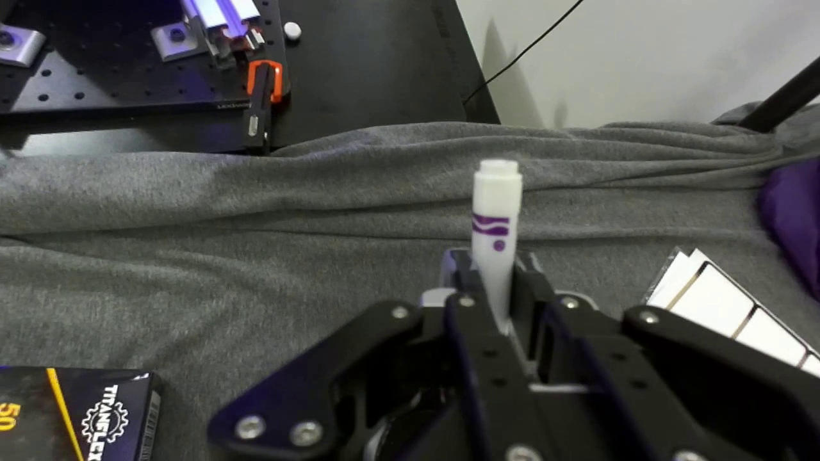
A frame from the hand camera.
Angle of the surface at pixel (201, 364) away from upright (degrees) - 90 degrees
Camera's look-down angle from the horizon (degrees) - 62 degrees
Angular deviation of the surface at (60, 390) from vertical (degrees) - 81 degrees
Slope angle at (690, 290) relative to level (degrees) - 4 degrees
